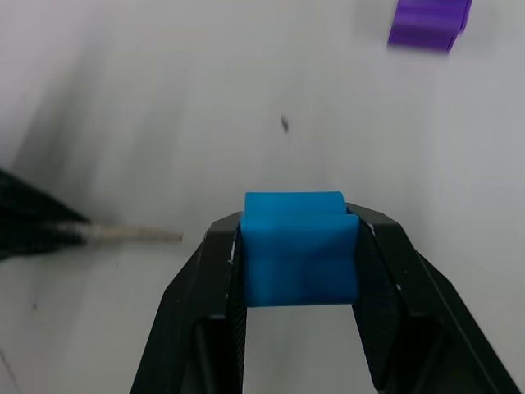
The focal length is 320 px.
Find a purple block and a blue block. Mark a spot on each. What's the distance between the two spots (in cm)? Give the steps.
Purple block: at (425, 24), depth ≈ 14.4 cm
Blue block: at (299, 235), depth ≈ 7.6 cm
Gap across the image ≈ 10.9 cm
Depth gap = 14.4 − 7.6 = 6.8 cm
Total distance = √(gap across the image² + depth gap²) = √(10.9² + 6.8²) = 12.8 cm
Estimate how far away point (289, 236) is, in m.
0.076
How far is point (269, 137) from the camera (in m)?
0.155
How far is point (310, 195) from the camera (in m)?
0.087
